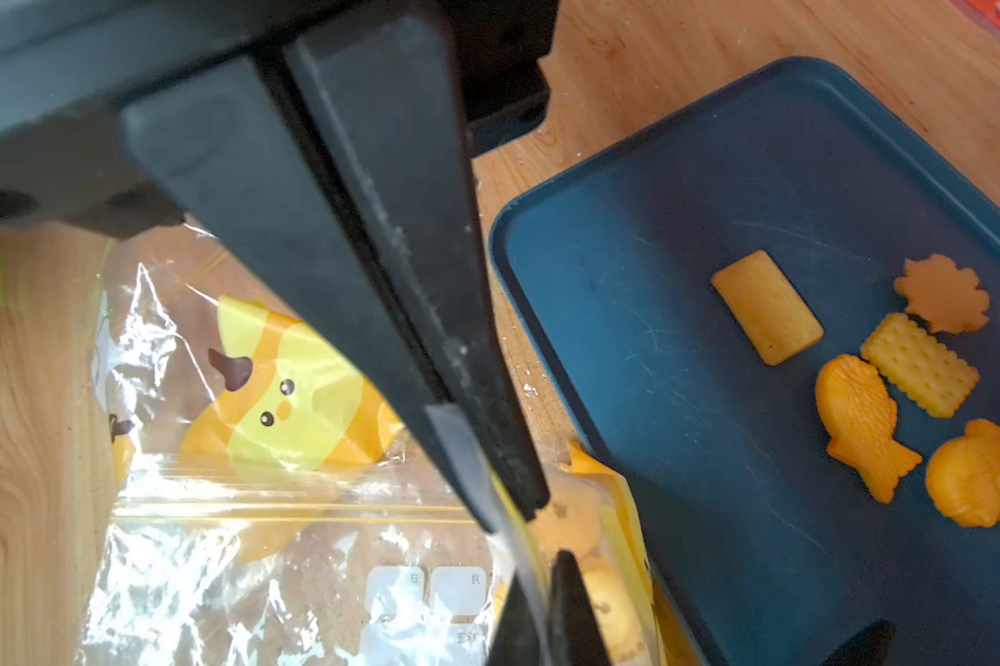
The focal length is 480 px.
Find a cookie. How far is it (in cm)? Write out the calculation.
Pixel: (917, 362)
Opposite edges: (900, 390), (938, 342)
Size in pixels = sqrt((938 - 900)^2 + (390 - 342)^2) = 61 px
Physical size: about 3.2 cm
Distance = focal length * physical size / size in pixels = 480 * 3.2 / 61 = 25.2 cm
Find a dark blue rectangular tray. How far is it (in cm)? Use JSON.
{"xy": [657, 331], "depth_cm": 27.5}
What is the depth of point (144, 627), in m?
0.211
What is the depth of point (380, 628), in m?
0.228
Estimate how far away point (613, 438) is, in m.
0.254
